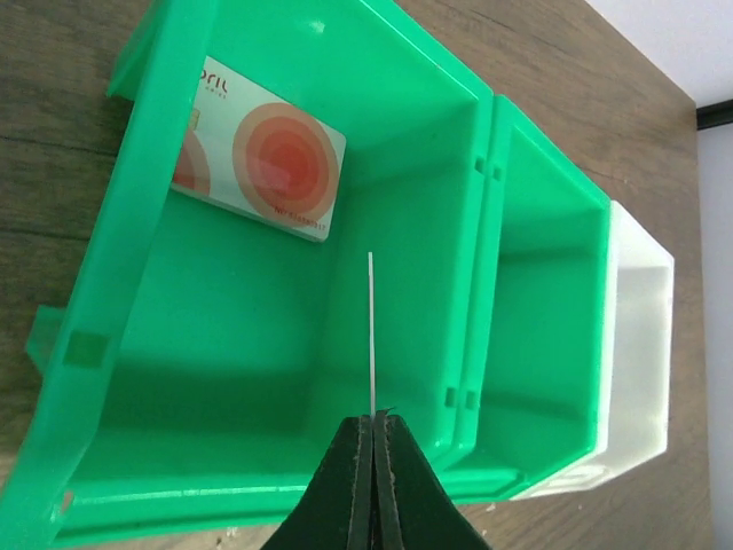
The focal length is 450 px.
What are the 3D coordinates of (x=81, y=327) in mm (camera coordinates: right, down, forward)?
(-56, 9, 87)

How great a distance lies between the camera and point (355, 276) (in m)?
0.204

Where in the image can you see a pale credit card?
(372, 332)

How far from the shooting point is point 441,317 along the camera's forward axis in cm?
16.1

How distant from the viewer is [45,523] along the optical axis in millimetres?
107

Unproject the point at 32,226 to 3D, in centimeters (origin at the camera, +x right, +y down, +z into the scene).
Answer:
(-11.0, -1.7, 14.4)

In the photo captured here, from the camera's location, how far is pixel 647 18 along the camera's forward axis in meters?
0.478

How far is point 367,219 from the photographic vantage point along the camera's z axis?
20.9cm

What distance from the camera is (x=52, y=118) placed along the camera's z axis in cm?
14.9

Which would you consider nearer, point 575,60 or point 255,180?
point 255,180

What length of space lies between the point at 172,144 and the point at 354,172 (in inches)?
5.11

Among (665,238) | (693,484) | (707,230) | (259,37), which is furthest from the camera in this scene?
(707,230)

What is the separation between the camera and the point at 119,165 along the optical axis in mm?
93

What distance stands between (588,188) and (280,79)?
16.5 centimetres

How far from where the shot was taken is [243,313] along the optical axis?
189 millimetres

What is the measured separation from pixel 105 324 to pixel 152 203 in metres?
0.027

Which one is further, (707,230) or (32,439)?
(707,230)

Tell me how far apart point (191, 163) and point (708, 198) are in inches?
32.91
